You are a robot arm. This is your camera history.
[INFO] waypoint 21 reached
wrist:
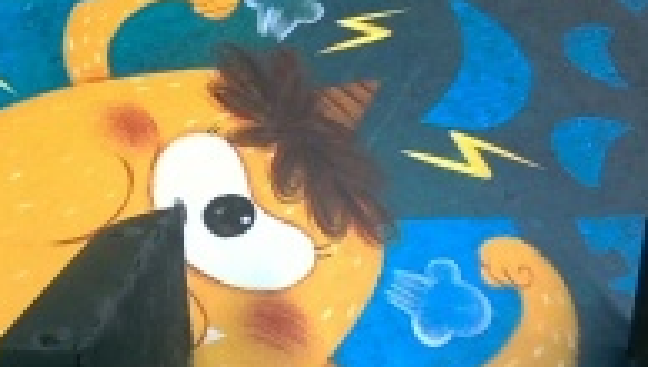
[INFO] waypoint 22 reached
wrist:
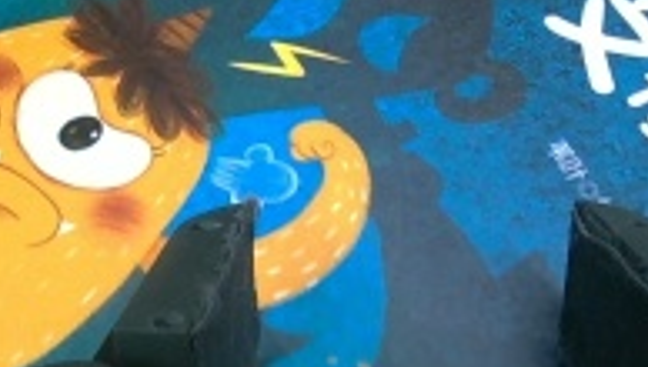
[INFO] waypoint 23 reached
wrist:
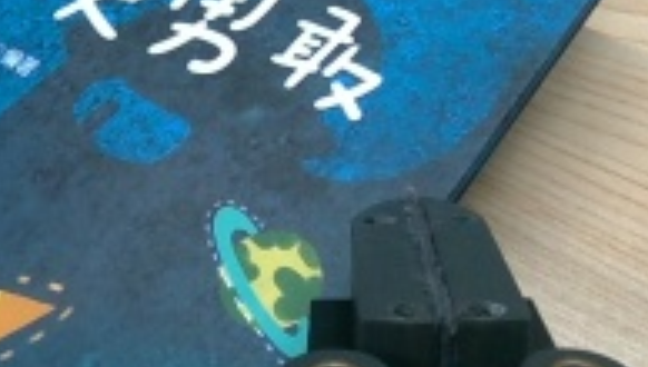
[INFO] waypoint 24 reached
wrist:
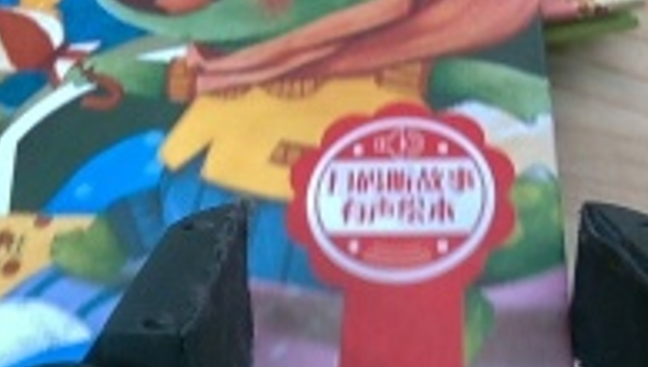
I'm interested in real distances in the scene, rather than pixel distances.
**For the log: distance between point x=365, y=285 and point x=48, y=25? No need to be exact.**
4 inches

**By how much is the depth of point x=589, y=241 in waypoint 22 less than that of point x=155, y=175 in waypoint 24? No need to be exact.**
2 inches

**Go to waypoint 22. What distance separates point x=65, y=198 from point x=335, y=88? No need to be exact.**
2 inches

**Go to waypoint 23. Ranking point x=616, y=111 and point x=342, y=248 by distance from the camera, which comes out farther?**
point x=616, y=111

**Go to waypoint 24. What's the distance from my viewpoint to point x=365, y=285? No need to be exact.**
4 inches

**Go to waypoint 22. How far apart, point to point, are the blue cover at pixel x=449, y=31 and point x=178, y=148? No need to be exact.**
2 inches

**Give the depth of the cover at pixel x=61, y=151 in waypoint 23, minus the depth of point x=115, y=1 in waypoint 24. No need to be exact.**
-1 inch

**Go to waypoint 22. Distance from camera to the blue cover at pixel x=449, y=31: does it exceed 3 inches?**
yes

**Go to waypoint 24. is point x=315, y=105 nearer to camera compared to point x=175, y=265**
no

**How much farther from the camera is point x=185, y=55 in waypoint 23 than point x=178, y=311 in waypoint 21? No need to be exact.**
2 inches

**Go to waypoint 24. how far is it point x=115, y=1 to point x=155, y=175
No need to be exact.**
2 inches

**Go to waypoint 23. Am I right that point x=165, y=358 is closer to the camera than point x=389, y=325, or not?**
no

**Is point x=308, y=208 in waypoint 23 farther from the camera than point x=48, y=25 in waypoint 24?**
no

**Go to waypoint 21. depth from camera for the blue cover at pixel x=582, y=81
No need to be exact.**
5 inches

